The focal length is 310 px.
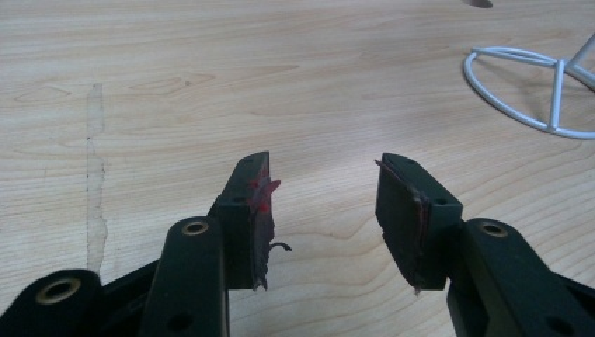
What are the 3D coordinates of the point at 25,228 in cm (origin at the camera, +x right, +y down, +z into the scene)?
(-13.1, 2.8, 14.6)

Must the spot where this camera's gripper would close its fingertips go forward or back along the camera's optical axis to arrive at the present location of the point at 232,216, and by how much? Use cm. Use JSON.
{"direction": "back", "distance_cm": 3.6}

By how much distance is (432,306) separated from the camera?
0.469 feet

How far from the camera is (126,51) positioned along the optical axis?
250 mm

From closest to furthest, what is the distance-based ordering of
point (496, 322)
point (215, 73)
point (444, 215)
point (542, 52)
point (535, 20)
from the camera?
point (496, 322)
point (444, 215)
point (215, 73)
point (542, 52)
point (535, 20)

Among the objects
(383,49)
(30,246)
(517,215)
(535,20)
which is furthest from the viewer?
(535,20)

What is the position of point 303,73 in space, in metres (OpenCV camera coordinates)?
(0.005, -0.080, 0.257)

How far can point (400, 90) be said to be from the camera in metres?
0.26

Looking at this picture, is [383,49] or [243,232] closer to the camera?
[243,232]

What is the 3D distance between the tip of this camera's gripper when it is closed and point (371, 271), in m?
0.07

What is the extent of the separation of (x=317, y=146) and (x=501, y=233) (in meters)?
0.14

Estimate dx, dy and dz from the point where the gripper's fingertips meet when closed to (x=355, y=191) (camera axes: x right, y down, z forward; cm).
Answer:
(2.5, 1.2, 7.0)

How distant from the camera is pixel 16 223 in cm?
14.6

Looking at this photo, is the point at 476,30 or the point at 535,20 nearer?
the point at 476,30

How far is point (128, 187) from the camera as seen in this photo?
166mm

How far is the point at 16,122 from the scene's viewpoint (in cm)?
18.7

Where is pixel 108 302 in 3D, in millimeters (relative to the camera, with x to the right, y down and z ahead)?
(-38, 27, 62)

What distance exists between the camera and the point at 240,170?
94 mm

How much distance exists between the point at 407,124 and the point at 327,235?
4.61 inches

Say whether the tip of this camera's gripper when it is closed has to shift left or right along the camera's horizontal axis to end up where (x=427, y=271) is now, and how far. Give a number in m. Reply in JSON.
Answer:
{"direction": "right", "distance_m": 0.024}

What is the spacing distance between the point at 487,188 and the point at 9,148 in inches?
11.43

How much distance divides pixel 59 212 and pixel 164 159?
0.06 m

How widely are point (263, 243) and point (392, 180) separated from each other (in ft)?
0.14

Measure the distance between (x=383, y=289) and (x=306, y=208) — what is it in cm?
5.7

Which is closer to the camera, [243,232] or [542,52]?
[243,232]

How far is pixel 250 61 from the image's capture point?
261mm

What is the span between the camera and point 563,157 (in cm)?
22.4
